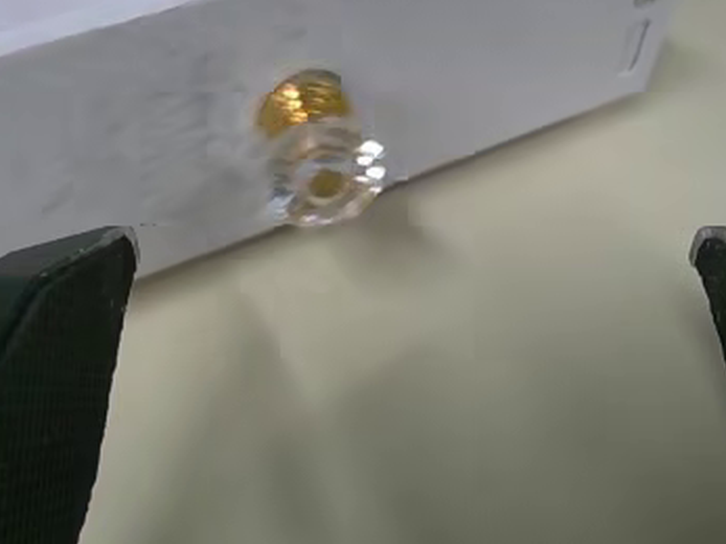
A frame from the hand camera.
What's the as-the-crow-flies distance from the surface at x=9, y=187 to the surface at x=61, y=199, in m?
It's about 0.008 m.

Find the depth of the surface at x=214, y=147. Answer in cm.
Close to 11.7 cm.

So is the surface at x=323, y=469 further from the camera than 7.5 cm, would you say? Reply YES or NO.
YES

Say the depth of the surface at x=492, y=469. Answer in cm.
11.5 cm, roughly.

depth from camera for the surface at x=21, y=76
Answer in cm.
That's 9.5 cm.

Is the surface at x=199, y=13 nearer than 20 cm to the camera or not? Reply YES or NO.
YES

